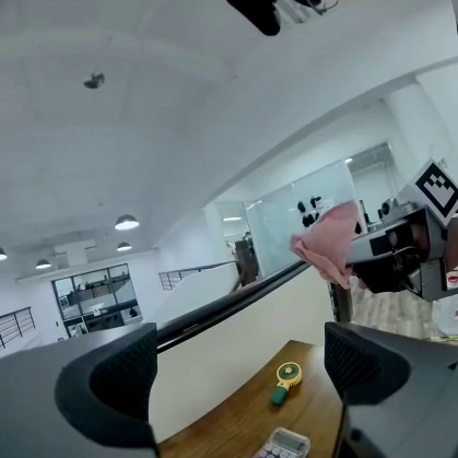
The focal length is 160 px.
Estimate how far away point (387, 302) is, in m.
1.722
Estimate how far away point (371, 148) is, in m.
2.219
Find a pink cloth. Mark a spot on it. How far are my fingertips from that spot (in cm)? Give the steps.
Where the fingertips would meet: at (254, 320), depth ≈ 11.0 cm
Pink cloth: at (323, 246), depth ≈ 17.7 cm
Ahead = object depth - fingertip depth = 17.7 - 11.0 = 6.7 cm
Right of the fingertips ≈ 8.2 cm
Down from the fingertips ≈ -5.2 cm
Distance = √(ahead² + right² + down²) = √(6.7² + 8.2² + (-5.2)²) = 11.8 cm
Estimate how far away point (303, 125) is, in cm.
133.4
